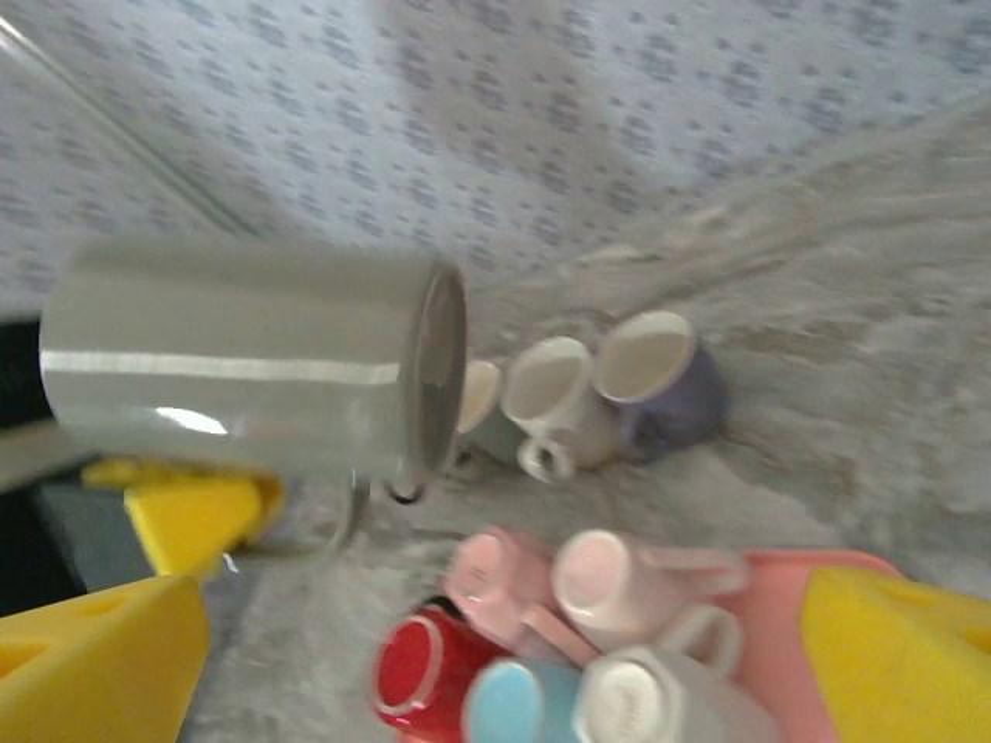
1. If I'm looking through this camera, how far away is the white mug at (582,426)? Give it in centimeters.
50.7 cm.
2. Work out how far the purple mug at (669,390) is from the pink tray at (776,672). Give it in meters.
0.193 m.
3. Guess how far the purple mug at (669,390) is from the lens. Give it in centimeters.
44.8 cm.
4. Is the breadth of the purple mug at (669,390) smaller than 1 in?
No.
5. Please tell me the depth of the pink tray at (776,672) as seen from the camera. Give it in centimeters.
36.3 cm.
